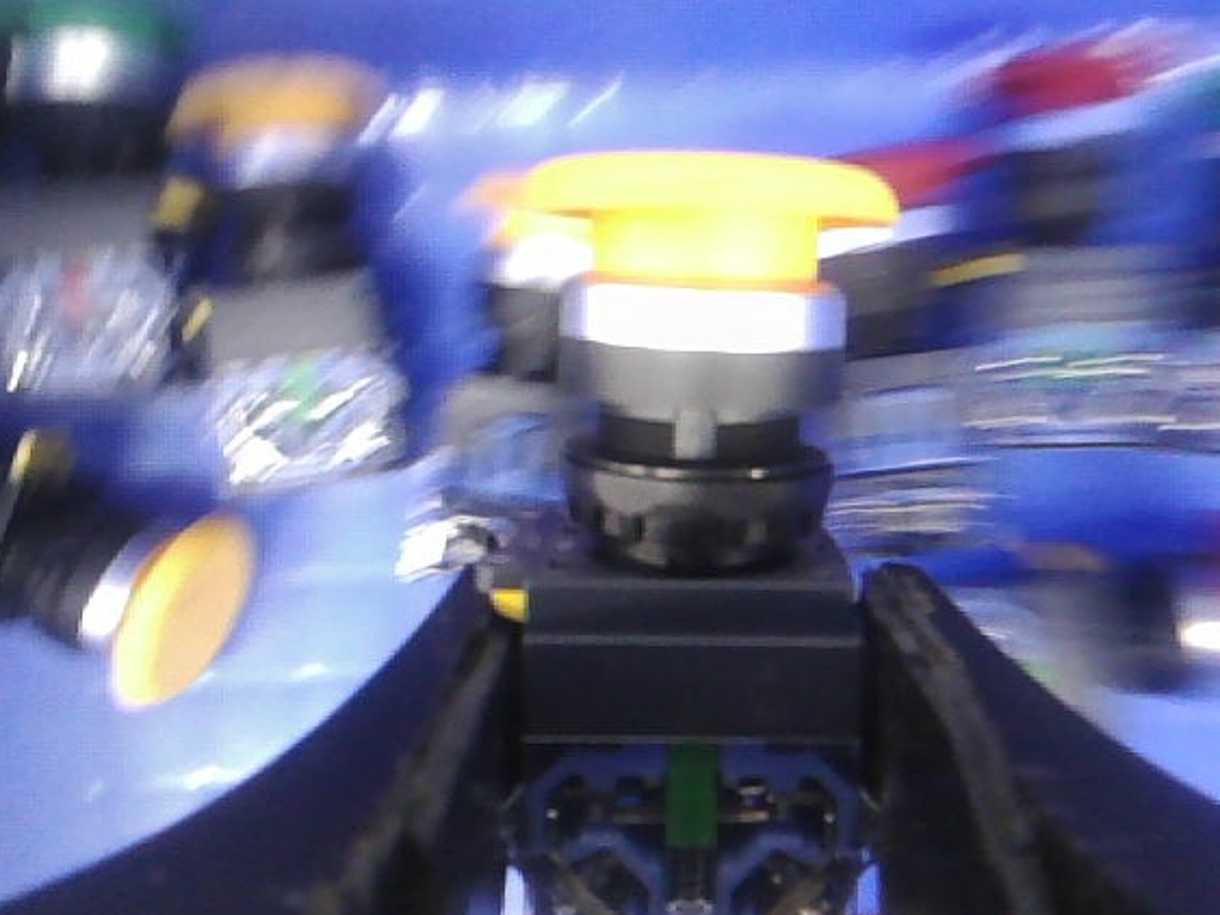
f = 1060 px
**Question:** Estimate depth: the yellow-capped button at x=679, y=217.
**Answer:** 4.0 inches.

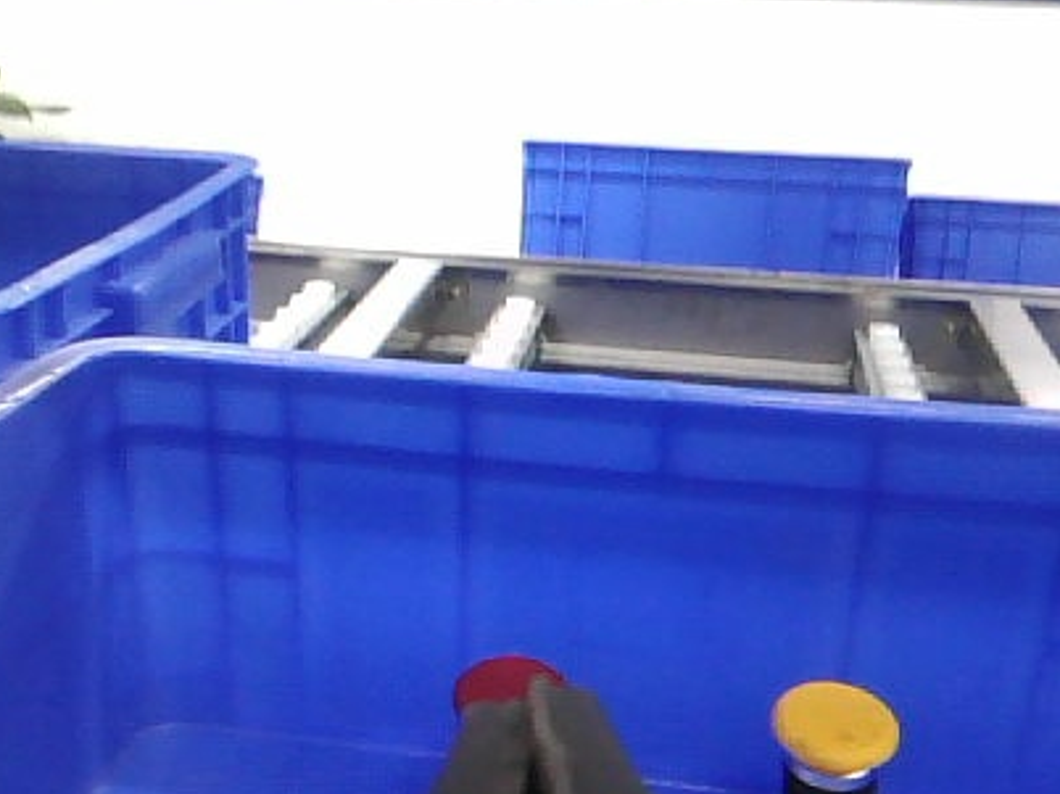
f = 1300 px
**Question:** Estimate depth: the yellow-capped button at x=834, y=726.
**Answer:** 15.9 inches.

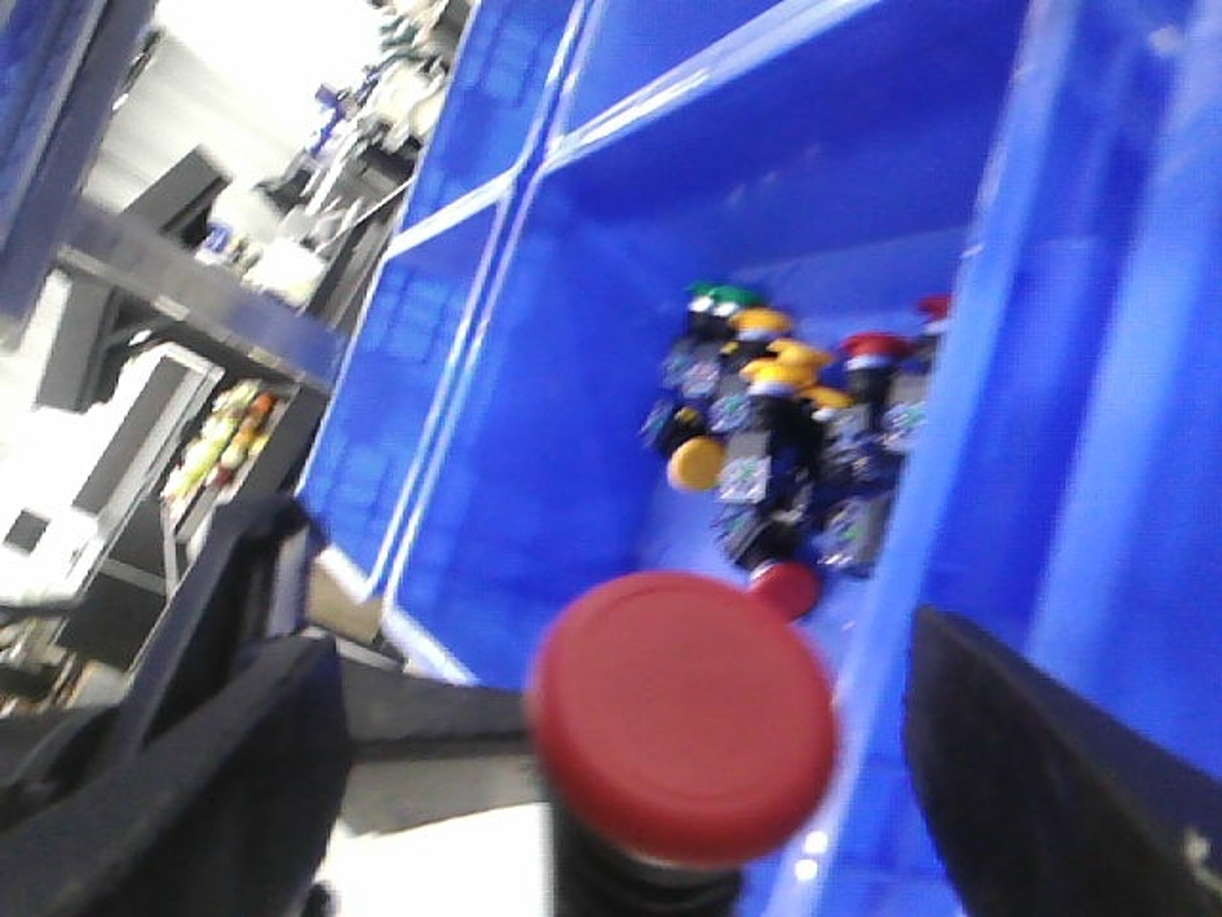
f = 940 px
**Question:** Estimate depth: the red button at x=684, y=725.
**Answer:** 4.1 inches.

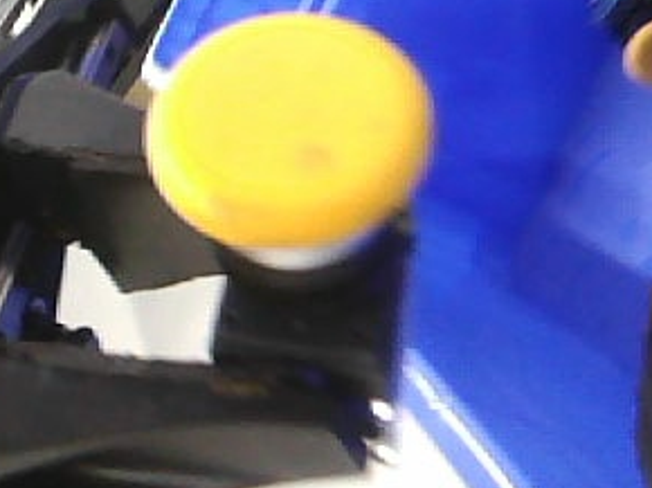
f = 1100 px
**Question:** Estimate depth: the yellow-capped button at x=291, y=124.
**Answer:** 5.8 inches.

